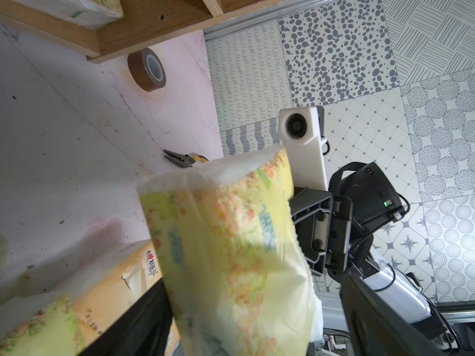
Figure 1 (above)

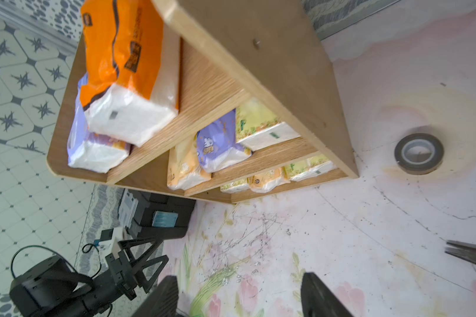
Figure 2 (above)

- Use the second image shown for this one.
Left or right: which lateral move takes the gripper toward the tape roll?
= right
